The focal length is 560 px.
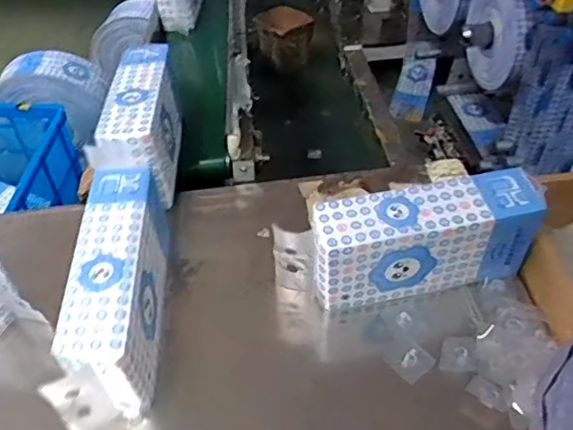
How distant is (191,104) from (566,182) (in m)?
1.252

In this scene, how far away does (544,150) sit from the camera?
1.837m

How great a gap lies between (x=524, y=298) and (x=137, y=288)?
0.618 m

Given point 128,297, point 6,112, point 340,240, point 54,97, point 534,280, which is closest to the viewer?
point 128,297

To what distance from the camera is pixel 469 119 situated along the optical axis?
2808mm

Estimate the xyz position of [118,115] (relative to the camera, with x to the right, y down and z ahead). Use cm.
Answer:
(-28.5, -17.0, 94.7)

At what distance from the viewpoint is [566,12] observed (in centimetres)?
137.1

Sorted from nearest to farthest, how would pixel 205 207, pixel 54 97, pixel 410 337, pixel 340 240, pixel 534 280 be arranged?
pixel 340 240 < pixel 410 337 < pixel 534 280 < pixel 205 207 < pixel 54 97

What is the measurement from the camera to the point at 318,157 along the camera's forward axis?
2.946m

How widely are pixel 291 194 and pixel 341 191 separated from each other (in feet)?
0.328

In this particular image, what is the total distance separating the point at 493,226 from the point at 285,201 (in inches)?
16.23

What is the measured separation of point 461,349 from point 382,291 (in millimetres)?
146

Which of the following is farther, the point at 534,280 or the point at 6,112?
the point at 6,112

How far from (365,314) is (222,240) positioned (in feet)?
0.973

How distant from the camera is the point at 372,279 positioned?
860 mm

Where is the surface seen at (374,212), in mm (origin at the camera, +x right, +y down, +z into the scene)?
(131, -4, 828)

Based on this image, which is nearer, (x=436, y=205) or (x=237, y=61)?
(x=436, y=205)

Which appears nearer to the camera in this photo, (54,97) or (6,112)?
(6,112)

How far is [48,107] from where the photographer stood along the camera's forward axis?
2.114 metres

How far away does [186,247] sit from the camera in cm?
101.7

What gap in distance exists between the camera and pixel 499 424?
0.768 m

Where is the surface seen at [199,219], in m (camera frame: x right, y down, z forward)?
(-0.167, 0.008, 1.063)

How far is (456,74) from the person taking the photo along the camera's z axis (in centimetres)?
273.4
